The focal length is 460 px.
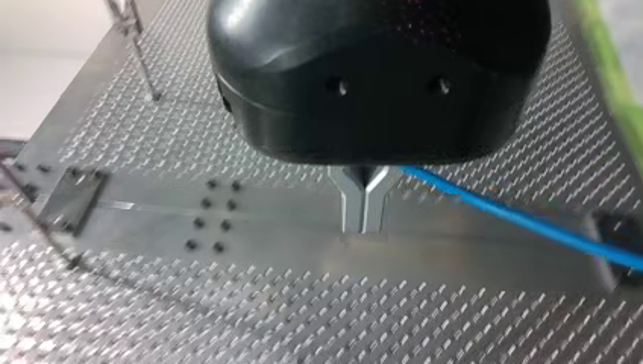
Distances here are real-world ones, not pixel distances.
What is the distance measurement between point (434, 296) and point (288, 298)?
0.148 m

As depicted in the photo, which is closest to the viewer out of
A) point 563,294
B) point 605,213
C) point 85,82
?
point 563,294

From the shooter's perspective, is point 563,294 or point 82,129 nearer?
point 563,294

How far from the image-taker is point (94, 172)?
568 millimetres

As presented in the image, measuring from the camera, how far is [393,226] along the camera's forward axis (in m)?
0.527

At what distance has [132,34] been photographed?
58.1 centimetres

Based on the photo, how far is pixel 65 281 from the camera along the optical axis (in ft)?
1.563

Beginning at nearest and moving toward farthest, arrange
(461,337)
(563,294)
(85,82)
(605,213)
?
(461,337) → (563,294) → (605,213) → (85,82)

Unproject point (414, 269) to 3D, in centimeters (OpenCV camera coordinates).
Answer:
(9.5, 8.2, 49.1)

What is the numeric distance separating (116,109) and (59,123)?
7.3 cm

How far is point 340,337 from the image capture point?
0.441 metres

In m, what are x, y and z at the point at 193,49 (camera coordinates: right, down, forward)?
(-0.214, -0.232, 0.750)

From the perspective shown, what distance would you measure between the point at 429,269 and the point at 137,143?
40.5cm

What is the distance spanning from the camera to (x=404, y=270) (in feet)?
1.606

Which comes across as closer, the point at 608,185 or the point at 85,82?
the point at 608,185

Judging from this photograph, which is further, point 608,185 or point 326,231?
point 608,185

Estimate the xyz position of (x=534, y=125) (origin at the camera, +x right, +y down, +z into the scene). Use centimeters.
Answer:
(29.0, -9.3, 64.2)

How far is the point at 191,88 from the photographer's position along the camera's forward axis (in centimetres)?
68.4

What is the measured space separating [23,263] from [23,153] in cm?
17.4

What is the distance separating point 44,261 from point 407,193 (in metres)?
0.409

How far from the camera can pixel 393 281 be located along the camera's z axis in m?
0.480

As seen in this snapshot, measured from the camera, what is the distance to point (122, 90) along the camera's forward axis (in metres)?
0.678

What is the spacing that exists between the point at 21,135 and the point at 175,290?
148.7cm
